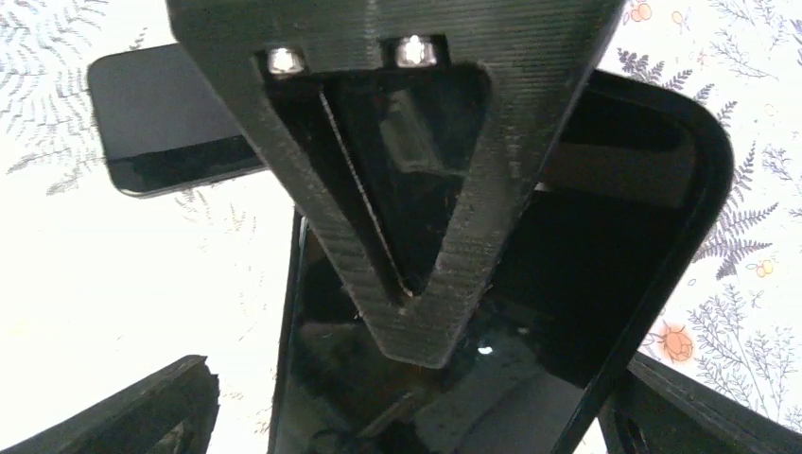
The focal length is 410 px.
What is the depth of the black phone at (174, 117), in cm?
20.1
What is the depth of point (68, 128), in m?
0.193
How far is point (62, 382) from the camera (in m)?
0.182
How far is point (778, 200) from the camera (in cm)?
26.3
